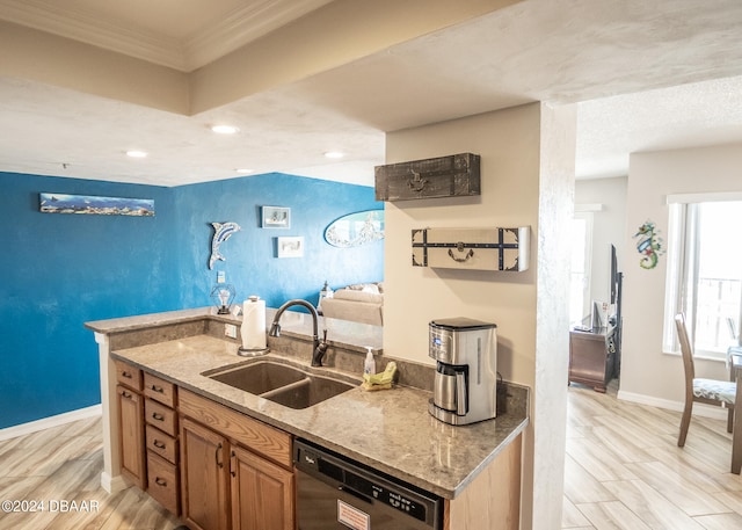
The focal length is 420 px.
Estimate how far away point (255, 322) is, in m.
2.611
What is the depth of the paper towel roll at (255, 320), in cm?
264.5
